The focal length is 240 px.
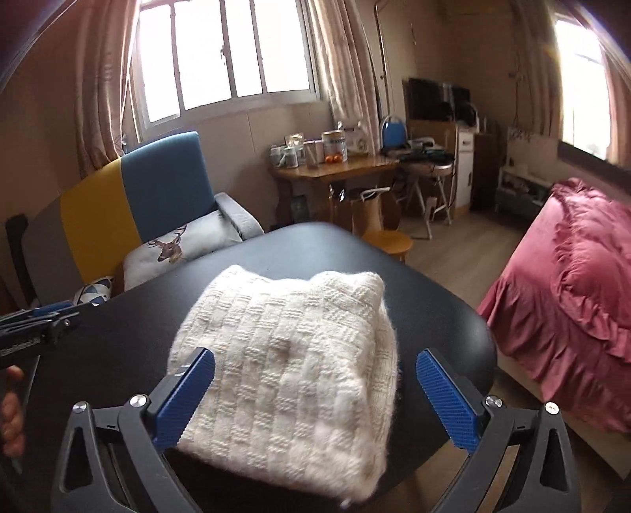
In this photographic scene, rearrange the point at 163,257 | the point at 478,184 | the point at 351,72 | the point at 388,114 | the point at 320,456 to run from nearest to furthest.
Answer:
1. the point at 320,456
2. the point at 163,257
3. the point at 351,72
4. the point at 388,114
5. the point at 478,184

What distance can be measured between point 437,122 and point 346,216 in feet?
3.951

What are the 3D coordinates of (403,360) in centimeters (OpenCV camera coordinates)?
(11.1, 10.5, 27.8)

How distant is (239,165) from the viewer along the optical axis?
1248 mm

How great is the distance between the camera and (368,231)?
1.226m

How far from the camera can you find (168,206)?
0.893 meters

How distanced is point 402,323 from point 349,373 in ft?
0.629

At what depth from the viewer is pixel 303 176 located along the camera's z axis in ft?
3.365

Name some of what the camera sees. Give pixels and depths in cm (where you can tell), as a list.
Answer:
- small round stool (389, 241): 115.4 cm
- black table (130, 328): 37.6 cm
- cream knitted garment (292, 379): 17.4 cm
- red cover (572, 300)
- wooden table (335, 170): 103.5 cm

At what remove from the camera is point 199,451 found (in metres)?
0.140

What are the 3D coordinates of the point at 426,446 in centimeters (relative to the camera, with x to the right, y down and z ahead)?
(11.3, 17.5, 18.5)

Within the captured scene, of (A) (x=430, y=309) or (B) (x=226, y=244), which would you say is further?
(B) (x=226, y=244)

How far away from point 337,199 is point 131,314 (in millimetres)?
1004

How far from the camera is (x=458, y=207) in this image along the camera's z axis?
1.684 metres

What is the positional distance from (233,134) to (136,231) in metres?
0.752

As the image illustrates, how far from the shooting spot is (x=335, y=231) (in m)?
0.577

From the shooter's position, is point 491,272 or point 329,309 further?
point 491,272

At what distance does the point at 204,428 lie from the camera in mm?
153
